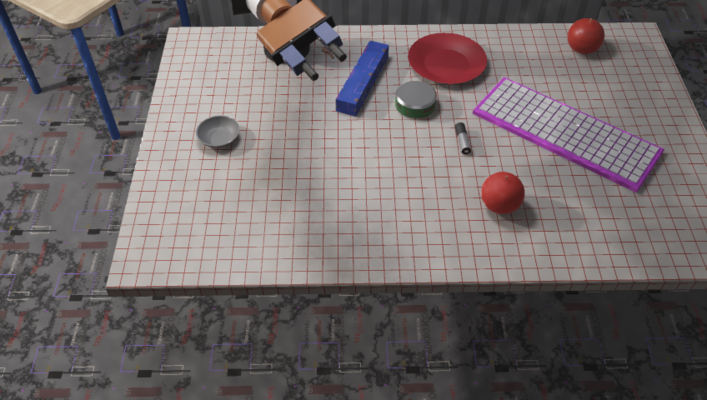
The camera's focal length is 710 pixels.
[request] What's the camera depth reading for the plate @ column 447, row 57 in m? Tell me briefly.
[reply] 1.58 m or so.
[request] I'd like the distance from the camera to the can @ column 415, row 99. Give it in m. Tell me briefly.
[reply] Looks like 1.45 m.
[request] Looking at this photo, what's the depth of the point at column 81, row 225 in m? Tell me briefly.
[reply] Somewhere near 2.05 m.
[request] Would you say the box @ column 362, row 78 sits under 0.7 m away from the camera? Answer yes or no.
[reply] No.
[request] In terms of distance to the camera, which is greater: the point at column 343, row 106 or the point at column 493, row 283? Tell me briefly.
[reply] The point at column 343, row 106 is further.
[request] Along the viewing direction, how far away is the keyboard @ column 570, row 133 in m? Tell me briefly.
[reply] That's 1.41 m.
[request] distance from camera to the point at column 404, row 95 in m? Tell me briefly.
[reply] Somewhere near 1.46 m.
[request] Can you estimate how far the point at column 404, row 95 is from the keyboard @ column 570, row 133 in m? Tell me briefly.
[reply] Around 0.34 m, point to point.
